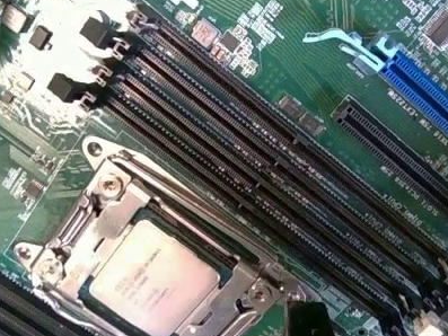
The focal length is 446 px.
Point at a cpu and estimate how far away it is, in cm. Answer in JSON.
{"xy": [150, 282], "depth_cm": 17.0}
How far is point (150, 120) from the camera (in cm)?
15.5
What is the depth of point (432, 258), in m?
0.163
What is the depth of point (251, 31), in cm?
14.3
